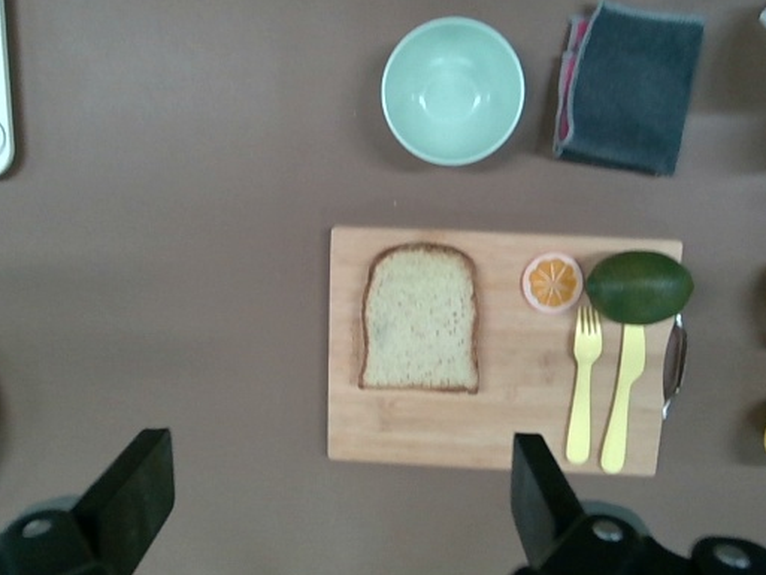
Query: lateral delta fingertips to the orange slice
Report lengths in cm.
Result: 17.1 right
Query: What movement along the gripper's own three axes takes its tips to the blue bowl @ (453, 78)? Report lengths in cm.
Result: 7.5 right; 16.0 up; 37.8 forward
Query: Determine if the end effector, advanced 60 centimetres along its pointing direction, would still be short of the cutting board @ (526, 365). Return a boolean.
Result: False
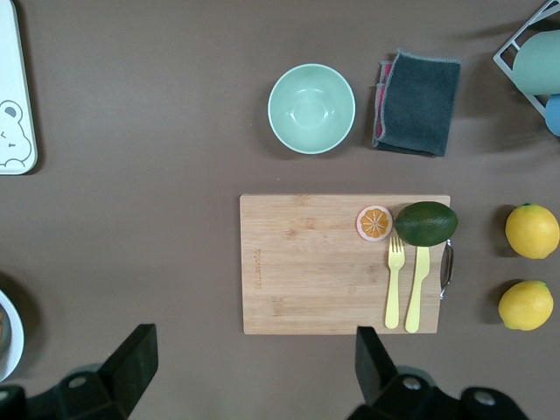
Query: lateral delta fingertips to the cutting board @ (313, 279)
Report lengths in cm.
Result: 6.6 right
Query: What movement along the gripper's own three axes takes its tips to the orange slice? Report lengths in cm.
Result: 15.8 right; 0.2 up; 36.7 forward
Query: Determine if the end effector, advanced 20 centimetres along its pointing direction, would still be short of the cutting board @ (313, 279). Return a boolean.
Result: True
